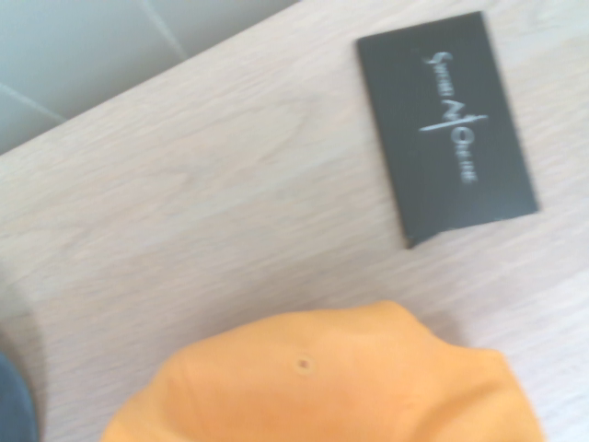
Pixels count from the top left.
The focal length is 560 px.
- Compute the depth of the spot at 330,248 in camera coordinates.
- Depth: 26.2 cm.
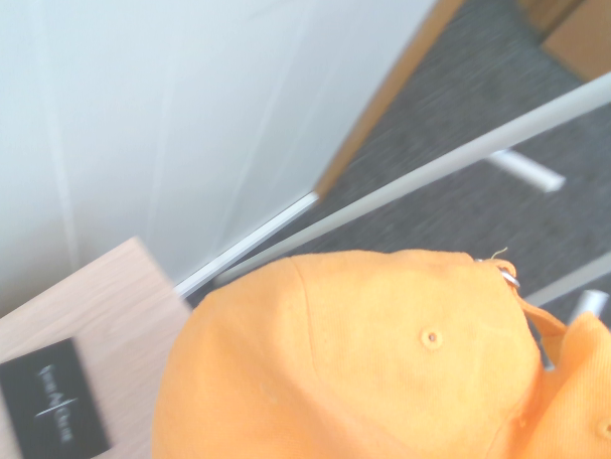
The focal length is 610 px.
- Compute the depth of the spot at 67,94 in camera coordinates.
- Depth: 41.3 cm.
